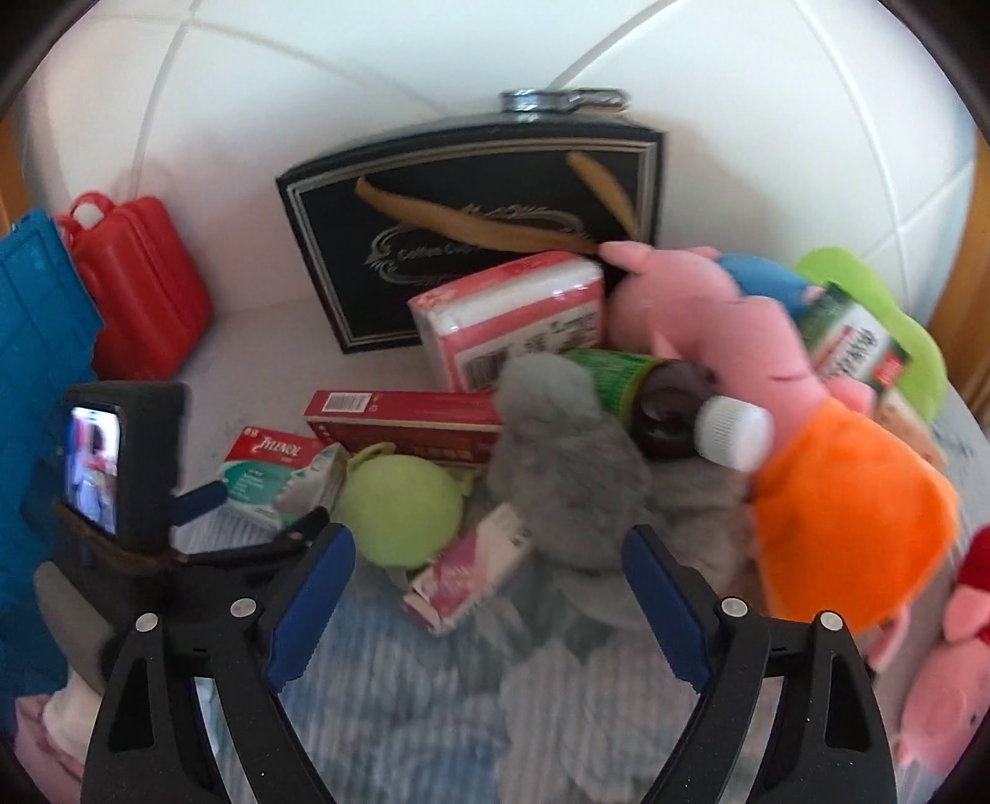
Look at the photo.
Am I right that the green plush ball @ [400, 506] is wider than 0.11m? Reply YES or NO. NO.
Give an estimate of the distance between the green plush ball @ [400, 506] and the grey plush @ [572, 473]. 0.085m.
How far is the green plush ball @ [400, 506] from me, looking through this camera? 0.181m.
